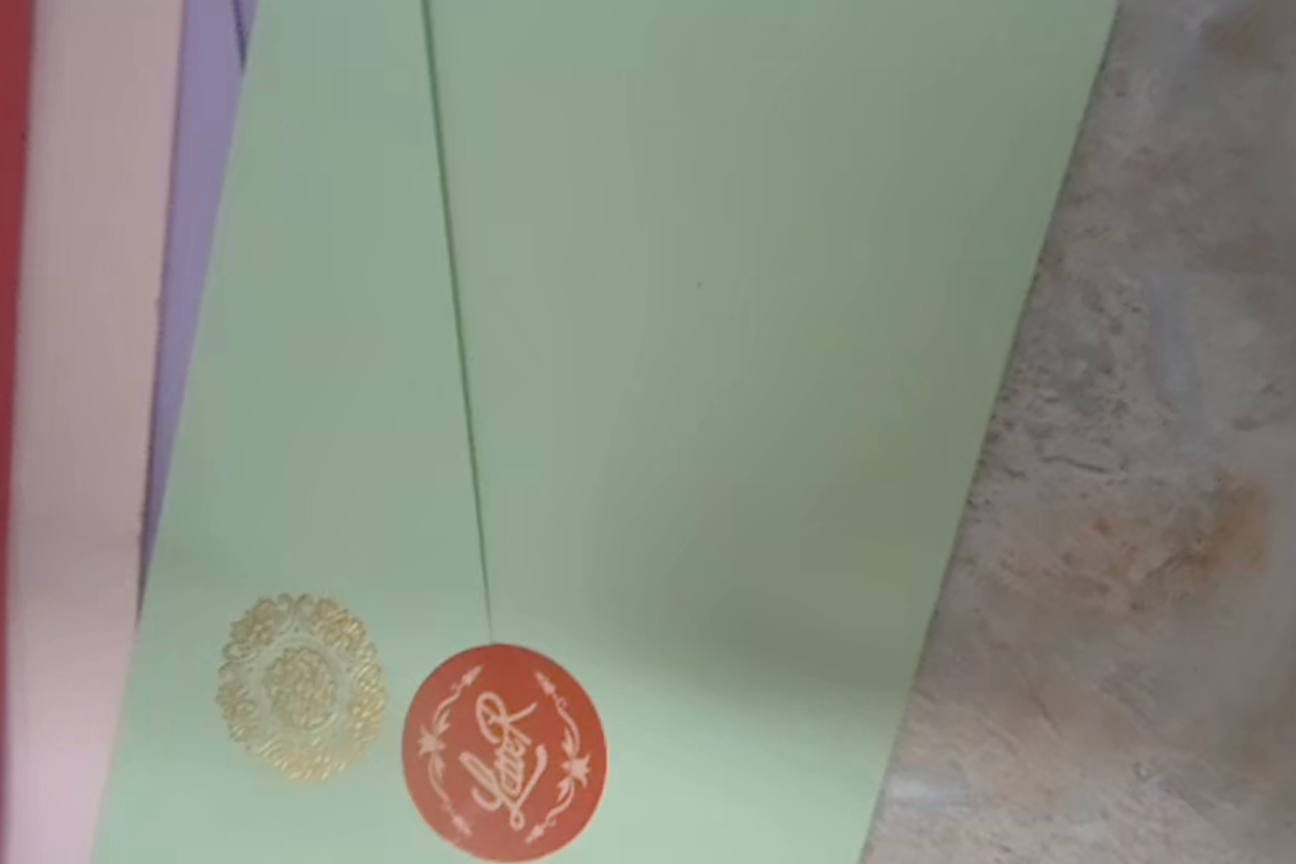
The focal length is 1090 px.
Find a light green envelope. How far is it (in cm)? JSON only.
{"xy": [603, 307], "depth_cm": 15.5}
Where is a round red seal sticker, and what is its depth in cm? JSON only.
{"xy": [502, 756], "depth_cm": 16.5}
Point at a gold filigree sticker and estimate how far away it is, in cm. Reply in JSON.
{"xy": [301, 687], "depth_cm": 16.9}
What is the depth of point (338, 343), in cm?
16.2
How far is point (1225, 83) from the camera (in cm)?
14.1
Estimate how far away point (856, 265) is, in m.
0.150
